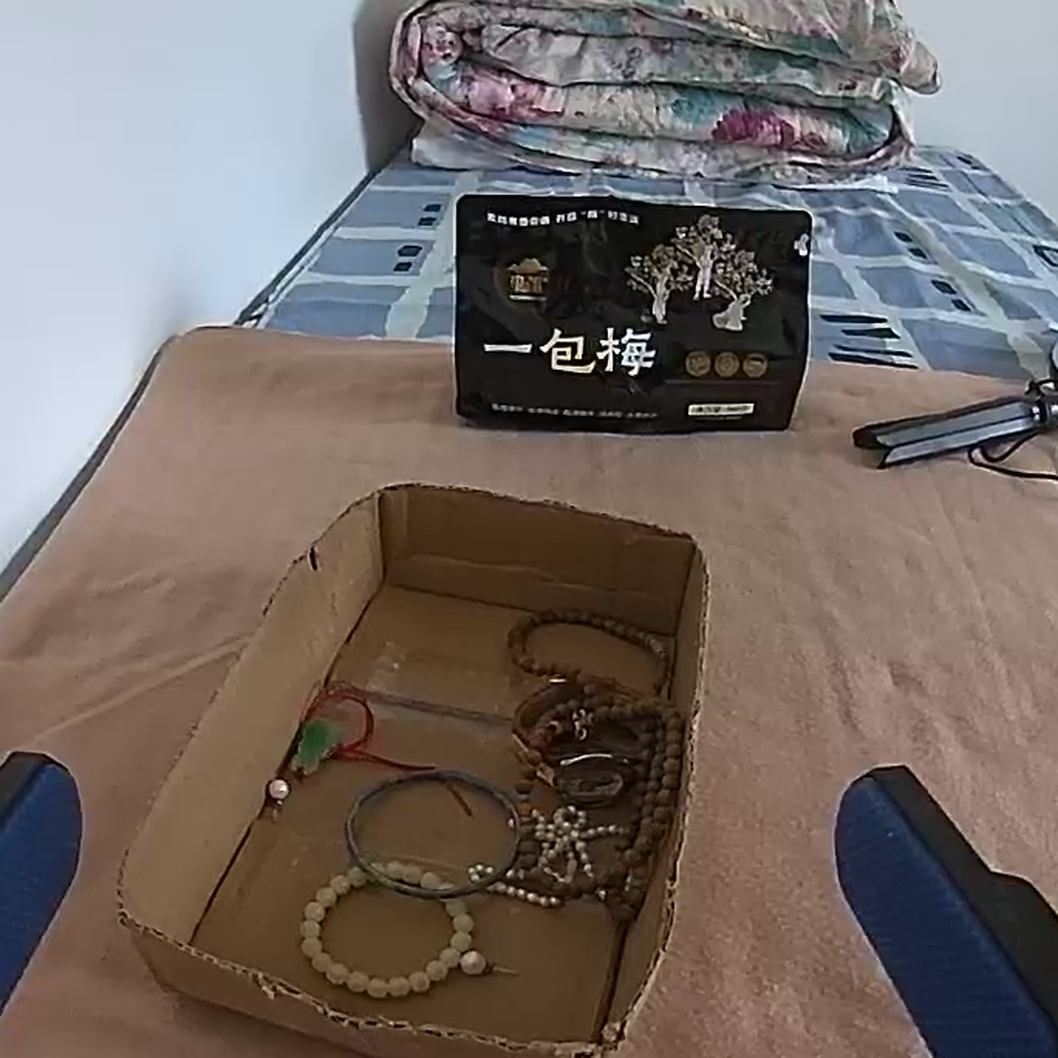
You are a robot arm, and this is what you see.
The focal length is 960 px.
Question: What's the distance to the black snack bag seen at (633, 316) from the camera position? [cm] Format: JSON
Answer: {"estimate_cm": 59}

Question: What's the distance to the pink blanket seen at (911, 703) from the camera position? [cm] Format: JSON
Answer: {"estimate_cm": 41}

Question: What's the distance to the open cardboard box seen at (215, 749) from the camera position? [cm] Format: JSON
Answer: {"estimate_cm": 34}

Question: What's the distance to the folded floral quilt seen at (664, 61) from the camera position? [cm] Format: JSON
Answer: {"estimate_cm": 112}

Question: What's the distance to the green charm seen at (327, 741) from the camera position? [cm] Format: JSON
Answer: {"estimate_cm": 40}

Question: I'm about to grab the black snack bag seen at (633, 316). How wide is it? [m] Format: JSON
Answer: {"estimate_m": 0.15}

